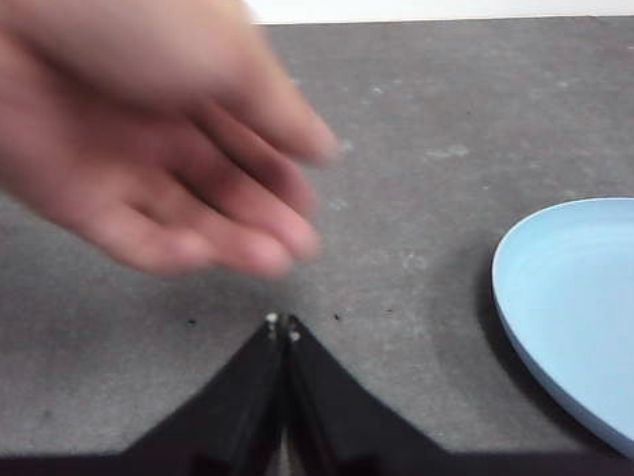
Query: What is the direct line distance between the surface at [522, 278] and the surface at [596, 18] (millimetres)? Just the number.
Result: 616
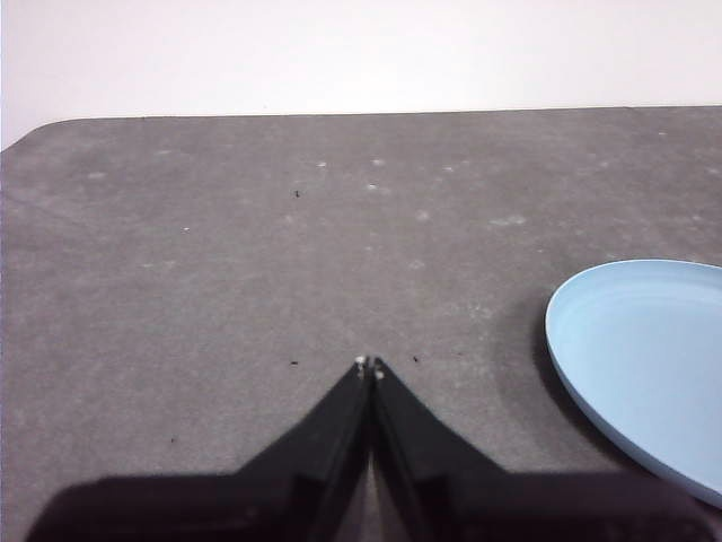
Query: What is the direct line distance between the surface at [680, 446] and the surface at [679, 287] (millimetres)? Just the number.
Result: 146
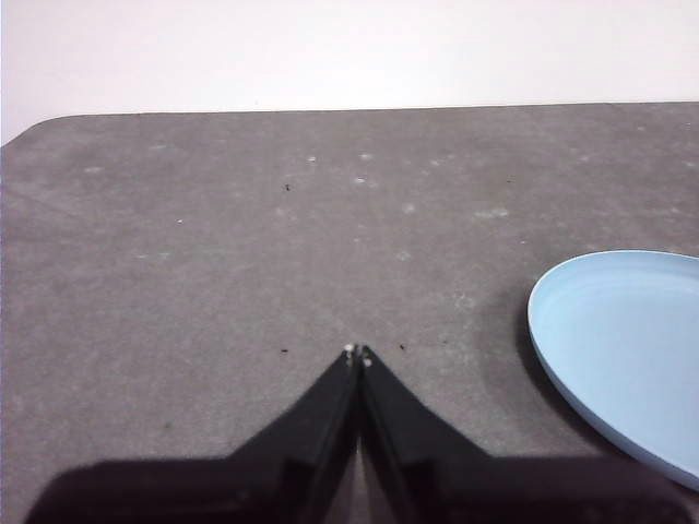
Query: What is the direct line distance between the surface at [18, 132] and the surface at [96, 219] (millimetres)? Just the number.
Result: 408
